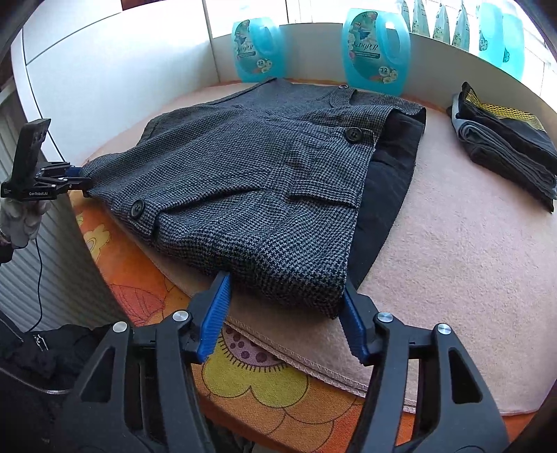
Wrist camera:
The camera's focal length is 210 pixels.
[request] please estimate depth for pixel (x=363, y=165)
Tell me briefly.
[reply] In camera coordinates, pixel (x=363, y=165) has a depth of 17.5 centimeters.
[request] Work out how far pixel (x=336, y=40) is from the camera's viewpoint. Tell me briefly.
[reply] Pixel (x=336, y=40) lies at roughly 40.2 centimeters from the camera.
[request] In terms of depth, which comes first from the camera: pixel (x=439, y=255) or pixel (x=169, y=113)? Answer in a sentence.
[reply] Measured from the camera, the closer of pixel (x=439, y=255) and pixel (x=169, y=113) is pixel (x=439, y=255).
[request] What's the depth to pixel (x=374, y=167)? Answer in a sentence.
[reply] Seen from the camera, pixel (x=374, y=167) lies at a depth of 18.1 centimeters.
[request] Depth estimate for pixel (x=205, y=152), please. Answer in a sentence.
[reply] Seen from the camera, pixel (x=205, y=152) lies at a depth of 21.8 centimeters.
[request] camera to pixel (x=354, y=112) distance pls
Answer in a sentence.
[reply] The distance between the camera and pixel (x=354, y=112) comes out to 21.8 centimeters.
